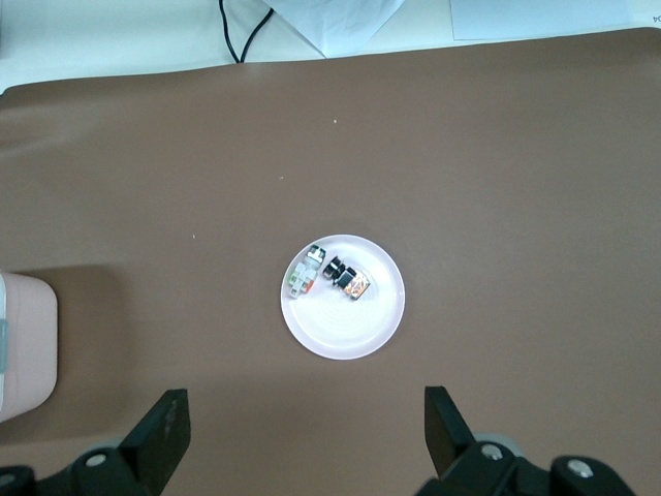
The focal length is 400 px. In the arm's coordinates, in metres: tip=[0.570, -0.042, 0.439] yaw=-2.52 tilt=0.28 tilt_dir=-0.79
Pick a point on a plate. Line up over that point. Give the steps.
Plate: at (341, 331)
Spot straight below the gripper: (337, 336)
Offset right in the picture ≈ 0.005 m
Offset up in the picture ≈ 0.009 m
Picture right, in the arm's axes = (cos(yaw), sin(yaw)) = (cos(-2.52), sin(-2.52)) = (-0.813, -0.582)
Picture up, in the arm's axes = (-sin(yaw), cos(yaw)) = (0.582, -0.813)
Move = offset right · picture right + offset up · picture up = 0.005 · (-0.813, -0.582) + 0.009 · (0.582, -0.813) = (0.001, -0.010) m
New position = tip + move = (0.570, -0.042) + (0.001, -0.010) = (0.571, -0.052) m
Length of the move = √(0.001² + (-0.010)²) = 0.010 m
Lined up to begin with (within 0.02 m)? 0.010 < 0.02, so yes
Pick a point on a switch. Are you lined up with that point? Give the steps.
Switch: at (349, 281)
Spot straight below the gripper: (337, 336)
Offset right in the picture ≈ 0.019 m
Offset up in the picture ≈ 0.081 m
Picture right, in the arm's axes = (cos(yaw), sin(yaw)) = (cos(-2.52), sin(-2.52)) = (-0.813, -0.582)
Picture up, in the arm's axes = (-sin(yaw), cos(yaw)) = (0.582, -0.813)
Move = offset right · picture right + offset up · picture up = 0.019 · (-0.813, -0.582) + 0.081 · (0.582, -0.813) = (0.032, -0.077) m
New position = tip + move = (0.570, -0.042) + (0.032, -0.077) = (0.602, -0.119) m
Length of the move = √(0.032² + (-0.077)²) = 0.083 m
Lined up (within 0.02 m)? 0.083 ≥ 0.02, so no
